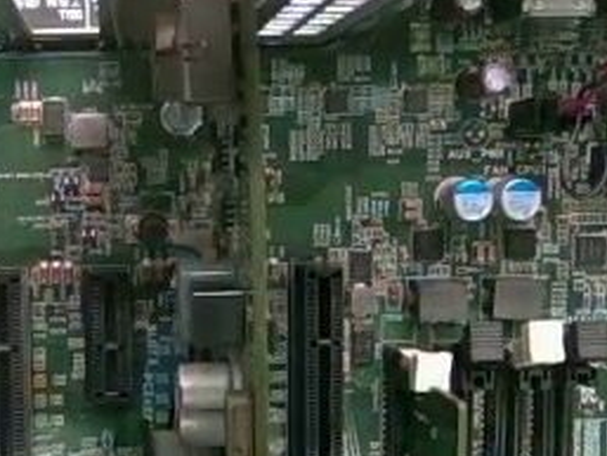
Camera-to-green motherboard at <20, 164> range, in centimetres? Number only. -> 18
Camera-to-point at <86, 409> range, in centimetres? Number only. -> 18
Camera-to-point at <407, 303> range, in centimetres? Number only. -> 19
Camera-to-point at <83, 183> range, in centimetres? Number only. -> 18
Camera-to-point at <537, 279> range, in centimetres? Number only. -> 19
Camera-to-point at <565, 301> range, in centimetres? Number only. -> 20
